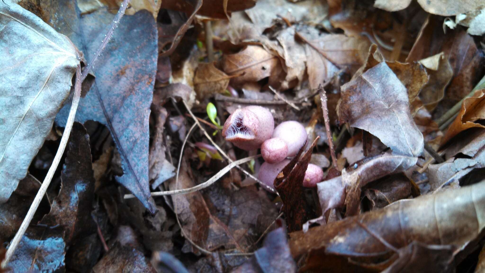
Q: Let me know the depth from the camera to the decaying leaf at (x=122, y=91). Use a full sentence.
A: Relative to the camera, the decaying leaf at (x=122, y=91) sits at a depth of 12.2 centimeters.
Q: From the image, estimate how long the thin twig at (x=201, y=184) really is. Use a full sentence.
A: Measured end to end, the thin twig at (x=201, y=184) is approximately 4.5 centimeters.
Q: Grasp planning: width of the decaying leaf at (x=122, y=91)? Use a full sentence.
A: The estimated width of the decaying leaf at (x=122, y=91) is 3.1 centimeters.
